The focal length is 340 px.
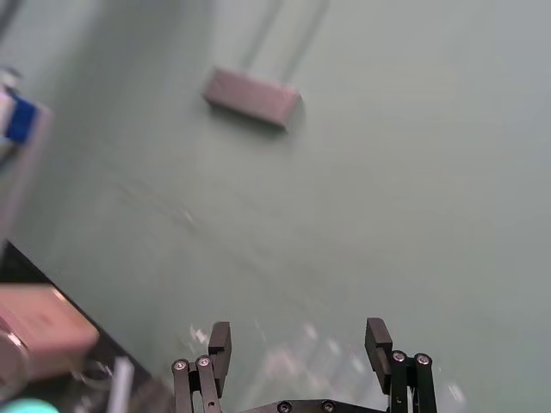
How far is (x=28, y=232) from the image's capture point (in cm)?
107.4

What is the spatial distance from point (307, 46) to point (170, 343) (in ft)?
2.622

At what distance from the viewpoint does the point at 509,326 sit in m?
0.569

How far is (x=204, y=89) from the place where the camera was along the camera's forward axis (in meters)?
0.895

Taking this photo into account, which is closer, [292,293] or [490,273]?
[490,273]

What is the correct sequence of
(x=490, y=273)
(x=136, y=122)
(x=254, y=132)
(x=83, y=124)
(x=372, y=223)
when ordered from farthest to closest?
1. (x=83, y=124)
2. (x=136, y=122)
3. (x=254, y=132)
4. (x=372, y=223)
5. (x=490, y=273)

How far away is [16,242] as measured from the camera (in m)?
1.085

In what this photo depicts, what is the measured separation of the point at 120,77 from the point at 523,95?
1.086 meters

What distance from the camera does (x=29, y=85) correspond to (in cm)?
125.8

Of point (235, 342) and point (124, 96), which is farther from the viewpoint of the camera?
point (124, 96)

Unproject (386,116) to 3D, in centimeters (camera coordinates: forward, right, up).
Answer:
(72.8, 23.1, 20.6)

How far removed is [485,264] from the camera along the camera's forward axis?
60.2cm

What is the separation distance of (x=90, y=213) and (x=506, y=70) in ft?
3.576

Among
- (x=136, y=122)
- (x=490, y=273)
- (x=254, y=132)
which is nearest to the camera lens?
(x=490, y=273)

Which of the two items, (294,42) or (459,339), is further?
(294,42)

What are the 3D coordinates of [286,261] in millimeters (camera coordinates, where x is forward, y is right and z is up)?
(739, 16, -107)

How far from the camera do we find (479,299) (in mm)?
592

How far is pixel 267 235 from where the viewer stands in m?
0.768

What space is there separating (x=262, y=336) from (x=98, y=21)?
120.8 centimetres

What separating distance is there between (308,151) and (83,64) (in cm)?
92.5

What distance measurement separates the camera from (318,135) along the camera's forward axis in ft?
2.549

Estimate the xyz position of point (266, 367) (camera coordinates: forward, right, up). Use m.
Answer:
(0.283, -0.010, -0.131)

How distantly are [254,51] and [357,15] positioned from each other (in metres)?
0.274
